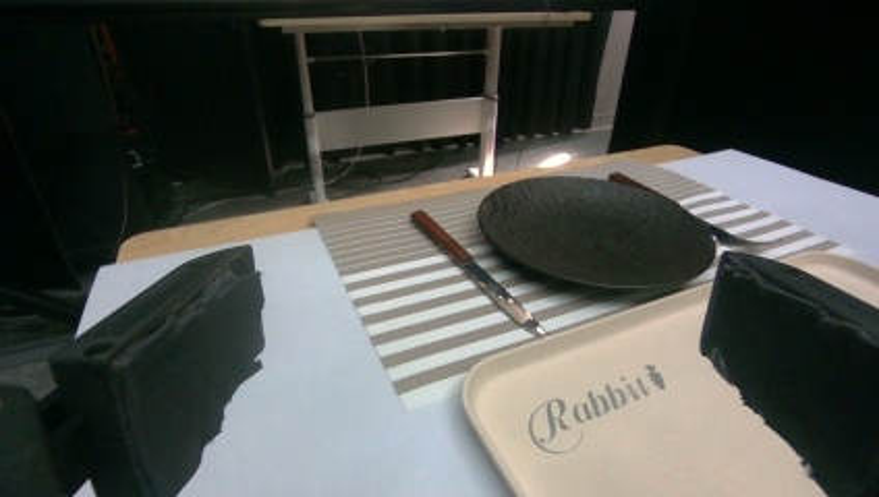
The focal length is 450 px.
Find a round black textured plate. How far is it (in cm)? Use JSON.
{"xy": [600, 232], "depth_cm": 42.6}
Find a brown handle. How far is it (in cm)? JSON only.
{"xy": [432, 230], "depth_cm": 42.5}
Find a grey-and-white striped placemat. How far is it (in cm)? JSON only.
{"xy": [434, 324], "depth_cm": 32.6}
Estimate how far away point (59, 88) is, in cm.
103.6
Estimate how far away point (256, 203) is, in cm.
190.3
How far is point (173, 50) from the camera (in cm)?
152.3
